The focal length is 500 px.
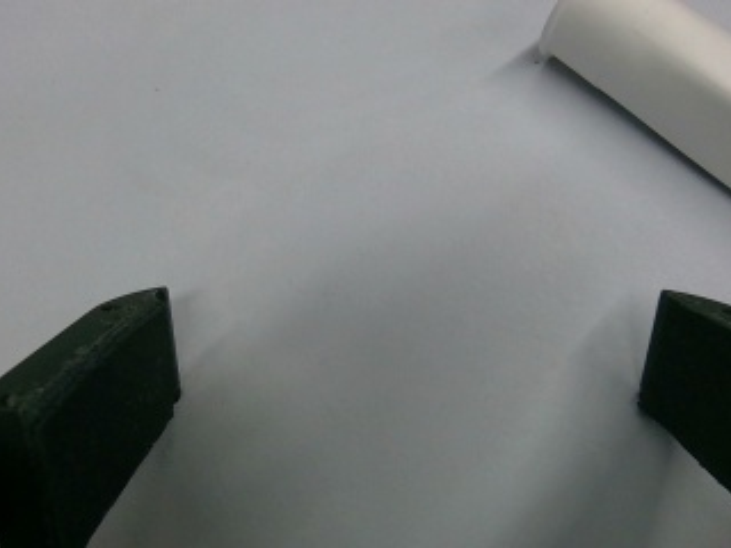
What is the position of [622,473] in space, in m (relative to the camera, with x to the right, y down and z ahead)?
(0.048, 0.038, 0.093)

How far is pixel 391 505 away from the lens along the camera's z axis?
91 millimetres

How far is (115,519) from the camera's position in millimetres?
85

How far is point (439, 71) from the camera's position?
13.8 cm

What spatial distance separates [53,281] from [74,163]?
0.110 ft

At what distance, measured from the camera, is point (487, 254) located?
0.113 m

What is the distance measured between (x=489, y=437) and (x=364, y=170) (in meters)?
0.068

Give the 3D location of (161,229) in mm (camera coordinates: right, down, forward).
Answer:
(-48, -11, 117)

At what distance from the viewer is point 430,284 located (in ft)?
0.362

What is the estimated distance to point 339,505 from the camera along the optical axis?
9.1 cm

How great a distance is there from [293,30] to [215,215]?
0.066 metres

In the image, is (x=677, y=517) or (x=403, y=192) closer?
(x=677, y=517)

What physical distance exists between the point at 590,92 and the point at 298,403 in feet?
0.367

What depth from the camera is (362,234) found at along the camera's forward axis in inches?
4.57

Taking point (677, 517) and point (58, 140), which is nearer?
point (677, 517)

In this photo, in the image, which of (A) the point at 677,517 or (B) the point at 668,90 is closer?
(A) the point at 677,517

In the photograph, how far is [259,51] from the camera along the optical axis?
14.3cm
